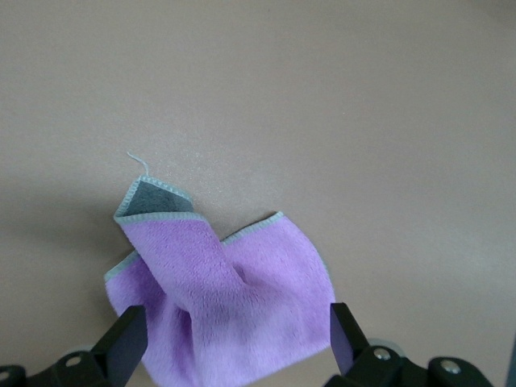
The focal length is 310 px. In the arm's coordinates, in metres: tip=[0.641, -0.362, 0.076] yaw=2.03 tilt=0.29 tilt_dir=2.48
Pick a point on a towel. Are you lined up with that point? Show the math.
Towel: pixel (222, 306)
Spot straight below the gripper: (222, 281)
Offset right in the picture ≈ -0.002 m
Offset up in the picture ≈ -0.017 m
Picture right, in the arm's axes = (cos(yaw), sin(yaw)) = (cos(2.03), sin(2.03)) = (-0.443, 0.896)
Picture up, in the arm's axes = (-sin(yaw), cos(yaw)) = (-0.896, -0.443)
Move = offset right × picture right + offset up × picture up = -0.002 × (-0.443, 0.896) + (-0.017) × (-0.896, -0.443) = (0.016, 0.006) m
New position = tip + move = (0.641, -0.362) + (0.016, 0.006) = (0.657, -0.356) m
Distance to move = √(0.016² + 0.006²) = 0.017 m
Lined up (within 0.02 m)? 0.017 < 0.02, so yes
